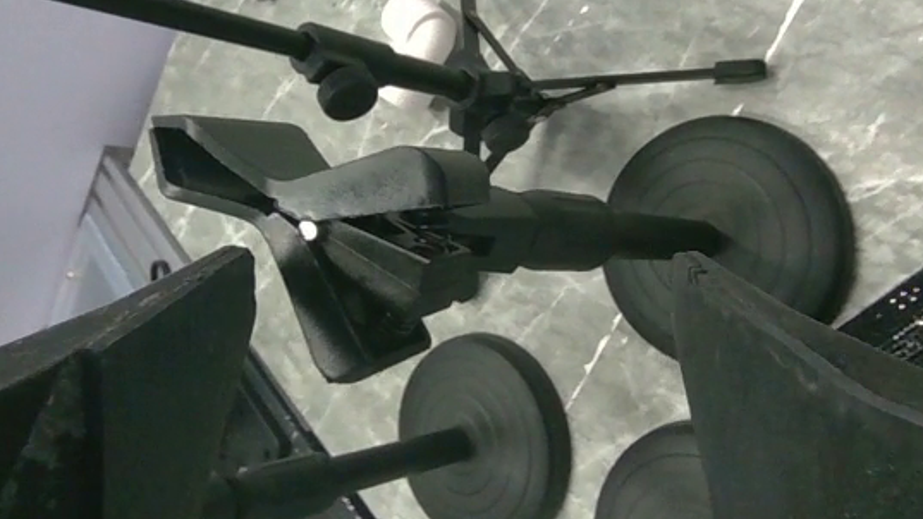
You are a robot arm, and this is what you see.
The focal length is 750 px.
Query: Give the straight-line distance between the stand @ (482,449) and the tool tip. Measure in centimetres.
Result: 26.3 cm.
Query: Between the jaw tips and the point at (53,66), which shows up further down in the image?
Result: The jaw tips.
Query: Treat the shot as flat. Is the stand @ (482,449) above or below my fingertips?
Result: Below.
